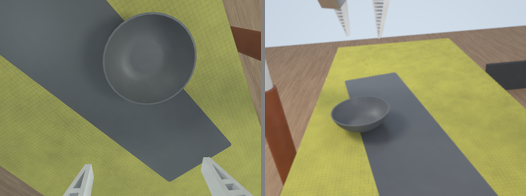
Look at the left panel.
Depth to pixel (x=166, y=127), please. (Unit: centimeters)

The estimated depth of pixel (x=166, y=127) from the camera is 40.6 centimetres.

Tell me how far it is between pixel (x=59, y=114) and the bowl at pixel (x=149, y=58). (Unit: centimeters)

The distance from pixel (x=59, y=114) to the bowl at pixel (x=149, y=58) is 22.7 centimetres.

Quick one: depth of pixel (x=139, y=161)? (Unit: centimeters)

The camera sees pixel (x=139, y=161) at a depth of 45.7 centimetres.

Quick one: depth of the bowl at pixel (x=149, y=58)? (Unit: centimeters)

Along the camera's viewing axis, the bowl at pixel (x=149, y=58) is 32.3 centimetres out.

